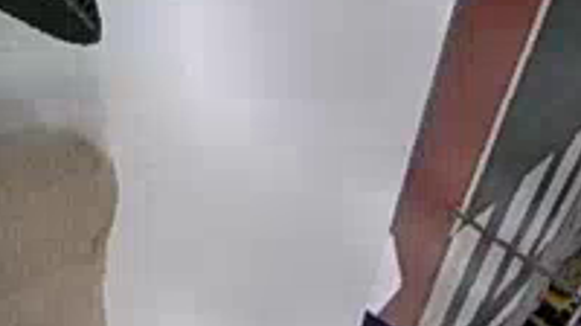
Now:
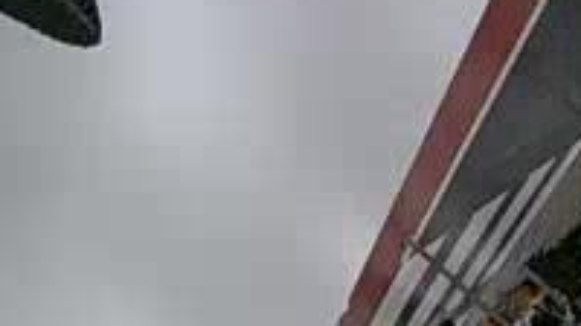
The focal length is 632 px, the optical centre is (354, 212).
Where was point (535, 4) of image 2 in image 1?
out of view
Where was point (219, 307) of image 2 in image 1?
[242, 227]
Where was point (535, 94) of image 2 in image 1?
[572, 48]
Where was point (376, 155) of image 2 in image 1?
[395, 50]
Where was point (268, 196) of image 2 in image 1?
[277, 88]
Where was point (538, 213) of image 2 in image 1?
out of view
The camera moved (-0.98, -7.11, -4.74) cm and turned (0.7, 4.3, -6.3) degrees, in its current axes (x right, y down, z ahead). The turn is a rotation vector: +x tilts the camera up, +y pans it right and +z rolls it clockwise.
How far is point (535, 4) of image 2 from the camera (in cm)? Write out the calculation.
In image 1: out of view, so can't triangulate
Depth ≈ 308.5 cm
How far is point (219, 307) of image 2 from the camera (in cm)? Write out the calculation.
In image 1: (242, 227)
Lens distortion: small
With the camera's turn undone = (242, 227) rotated by (-0.7, -4.3, 6.3) degrees = (191, 220)
Shift in y = 220 - 307 = -87 px
Pixels from centre = 220 - 212 = 8 px
Depth = (focal length × move down - pixels from centre × move ahead) / shift = (632 × (-7.11) - 8 × (-4.74)) / (-87) = (-4493.52 - (-37.92)) / (-87) = -4455.6 / (-87) = 51.2 cm
